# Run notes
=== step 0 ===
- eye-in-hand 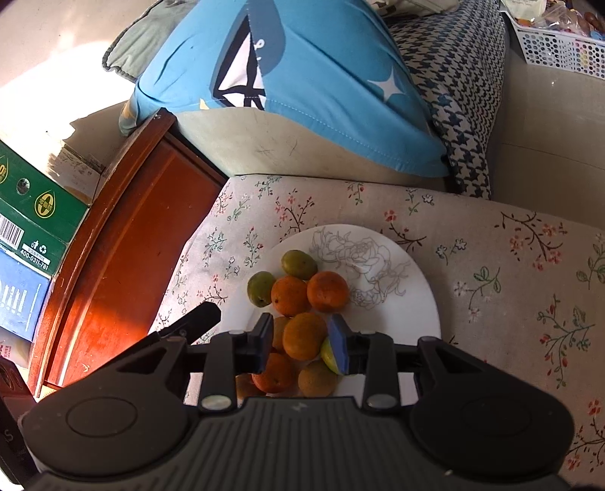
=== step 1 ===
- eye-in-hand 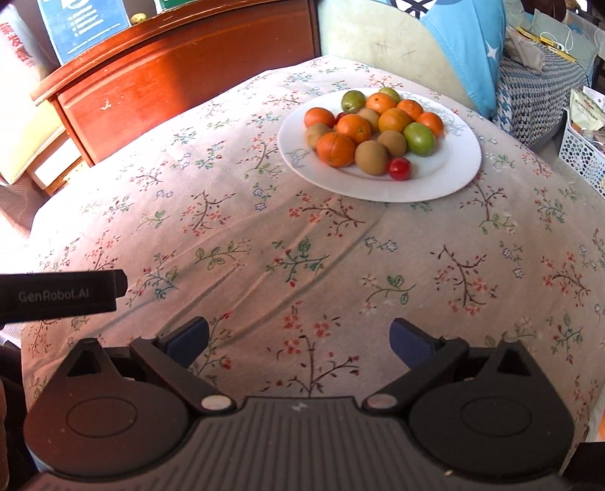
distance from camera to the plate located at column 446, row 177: 21.0 cm
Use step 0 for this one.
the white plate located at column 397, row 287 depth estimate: 18.5 cm
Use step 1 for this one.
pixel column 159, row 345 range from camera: 8.8 cm
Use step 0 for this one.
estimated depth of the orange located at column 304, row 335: 18.7 cm
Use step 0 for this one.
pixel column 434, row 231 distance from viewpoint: 19.3 cm
